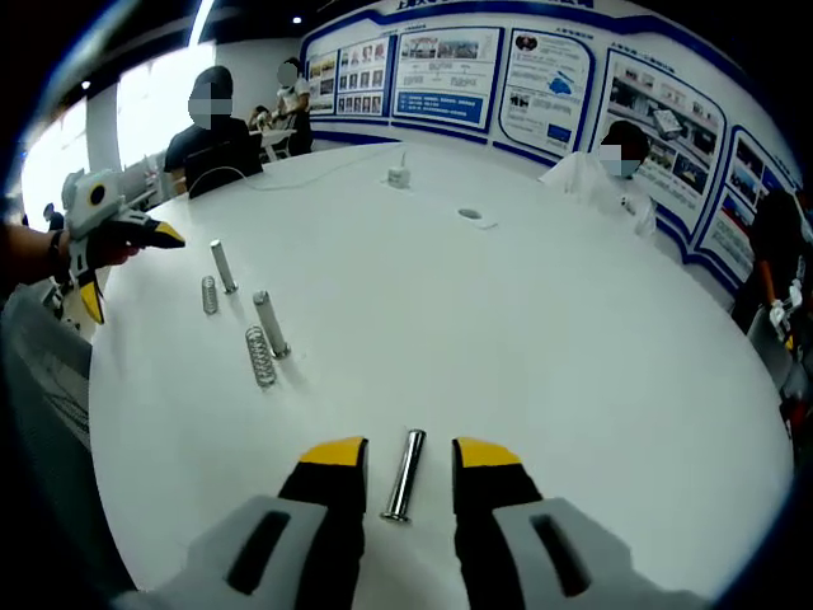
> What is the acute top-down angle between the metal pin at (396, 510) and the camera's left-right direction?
78°
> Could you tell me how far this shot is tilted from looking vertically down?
48°
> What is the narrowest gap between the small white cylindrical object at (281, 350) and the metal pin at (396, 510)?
0.108 meters
